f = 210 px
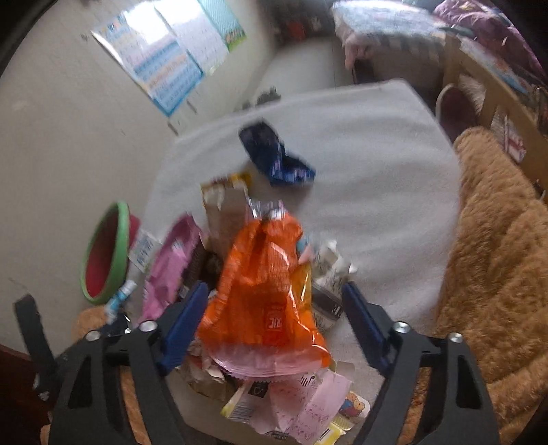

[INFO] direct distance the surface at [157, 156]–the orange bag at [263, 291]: 79.1 centimeters
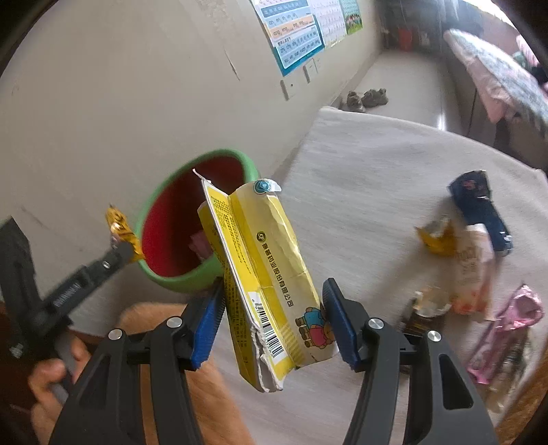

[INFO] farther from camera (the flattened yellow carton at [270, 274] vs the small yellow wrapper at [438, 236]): the small yellow wrapper
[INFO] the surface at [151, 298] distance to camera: 52.2 centimeters
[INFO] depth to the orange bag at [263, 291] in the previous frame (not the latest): 12.4 centimeters
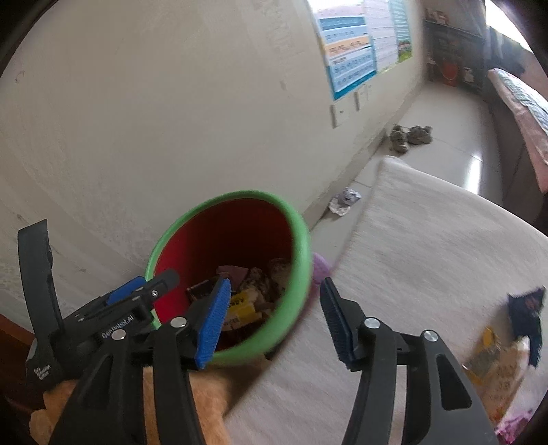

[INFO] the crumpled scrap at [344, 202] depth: 79.6 centimeters
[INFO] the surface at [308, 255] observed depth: 20.8 centimeters
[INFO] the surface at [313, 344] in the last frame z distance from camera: 18.7 centimeters
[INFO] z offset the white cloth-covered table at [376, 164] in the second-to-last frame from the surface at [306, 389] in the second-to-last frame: 8.9 centimeters
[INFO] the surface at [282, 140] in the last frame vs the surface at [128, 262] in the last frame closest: the surface at [128, 262] in the last frame
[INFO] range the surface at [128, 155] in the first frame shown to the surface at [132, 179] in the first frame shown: 9.0 centimeters
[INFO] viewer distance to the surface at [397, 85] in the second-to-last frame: 98.6 centimeters
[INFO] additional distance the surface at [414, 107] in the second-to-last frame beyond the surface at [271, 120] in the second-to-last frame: 20.0 centimeters
